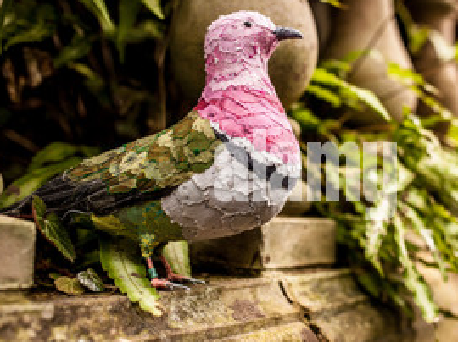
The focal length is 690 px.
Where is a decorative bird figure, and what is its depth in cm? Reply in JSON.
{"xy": [195, 156], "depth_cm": 57.3}
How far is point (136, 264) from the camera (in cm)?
61.3
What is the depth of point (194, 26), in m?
0.715
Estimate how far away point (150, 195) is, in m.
0.575
